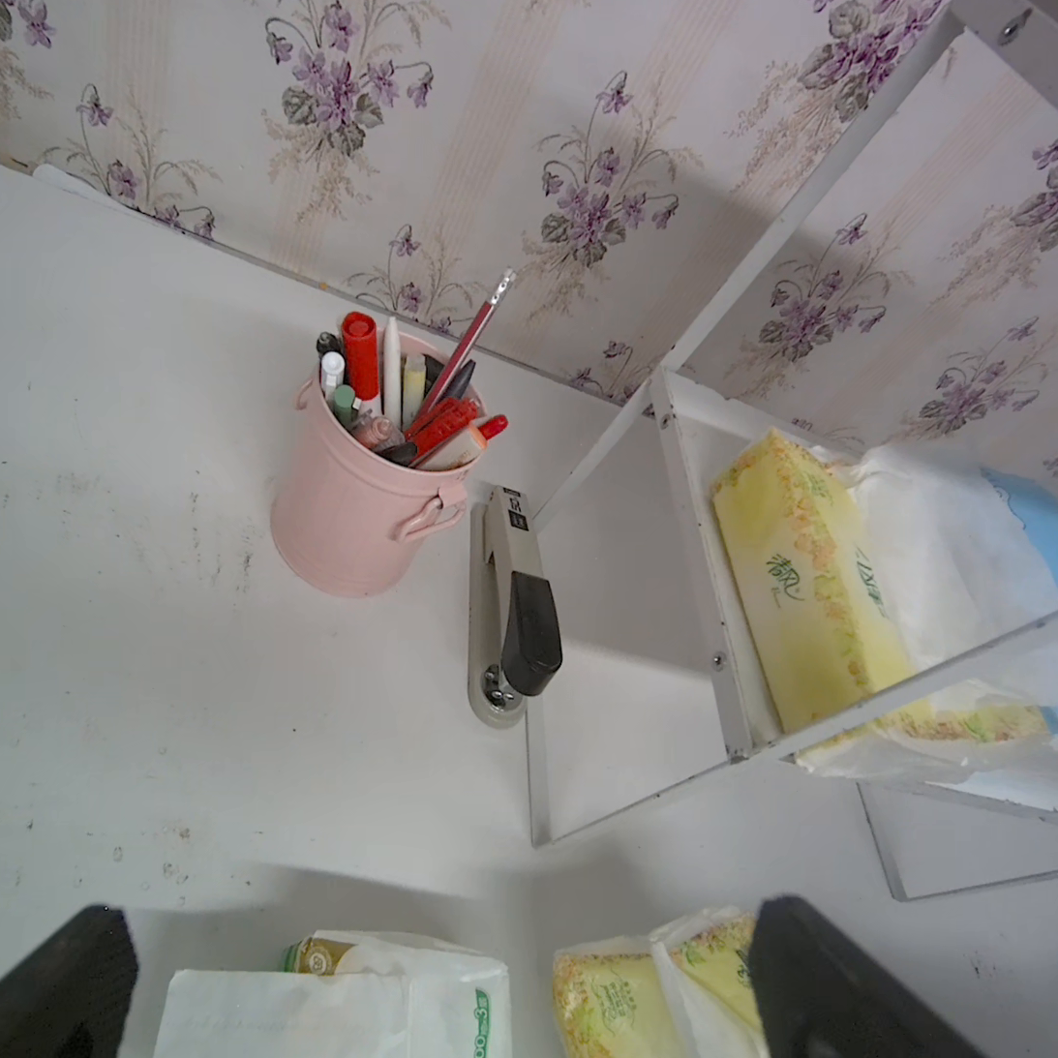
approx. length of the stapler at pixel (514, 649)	14.5 cm
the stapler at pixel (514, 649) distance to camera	36.0 cm
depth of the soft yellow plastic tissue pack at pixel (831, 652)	22.8 cm
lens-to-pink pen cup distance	32.9 cm
